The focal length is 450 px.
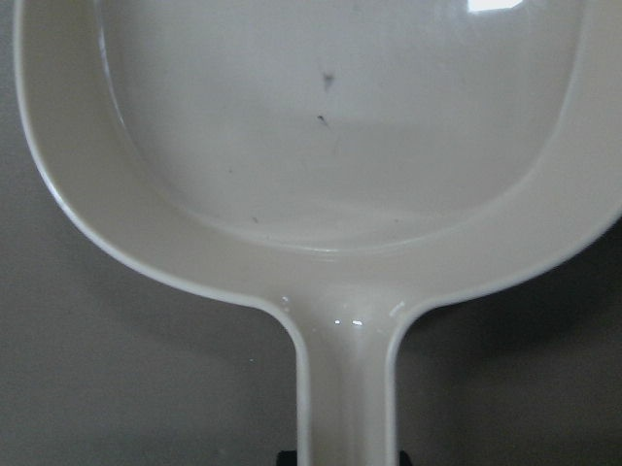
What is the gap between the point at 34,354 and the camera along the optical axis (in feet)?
0.68

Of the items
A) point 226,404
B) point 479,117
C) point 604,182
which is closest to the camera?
point 604,182

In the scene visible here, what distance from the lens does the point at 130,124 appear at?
0.622 feet

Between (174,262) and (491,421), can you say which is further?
(491,421)

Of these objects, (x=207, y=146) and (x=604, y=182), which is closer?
(x=604, y=182)

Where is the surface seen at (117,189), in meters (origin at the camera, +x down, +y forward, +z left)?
(-0.017, 0.171, 0.073)

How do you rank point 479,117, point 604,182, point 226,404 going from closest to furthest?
point 604,182 < point 479,117 < point 226,404

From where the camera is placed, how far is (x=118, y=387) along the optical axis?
8.05 inches

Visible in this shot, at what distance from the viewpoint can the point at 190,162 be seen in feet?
0.62

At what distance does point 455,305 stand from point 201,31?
15.5 cm

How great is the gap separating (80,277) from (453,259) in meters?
0.16

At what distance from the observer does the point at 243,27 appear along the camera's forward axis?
0.605ft

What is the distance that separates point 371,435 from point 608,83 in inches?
5.78

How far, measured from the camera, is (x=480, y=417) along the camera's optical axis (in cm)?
18.9

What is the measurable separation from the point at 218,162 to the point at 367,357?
9.9cm

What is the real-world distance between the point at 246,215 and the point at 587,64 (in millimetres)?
143

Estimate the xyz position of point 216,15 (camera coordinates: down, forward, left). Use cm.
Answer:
(-9.1, 18.5, 3.9)

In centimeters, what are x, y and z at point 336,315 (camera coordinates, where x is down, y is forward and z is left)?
(2.6, 14.9, -0.8)

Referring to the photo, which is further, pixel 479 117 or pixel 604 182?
pixel 479 117

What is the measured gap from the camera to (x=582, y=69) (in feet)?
0.56

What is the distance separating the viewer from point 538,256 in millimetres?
141

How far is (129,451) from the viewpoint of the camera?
8.06 inches
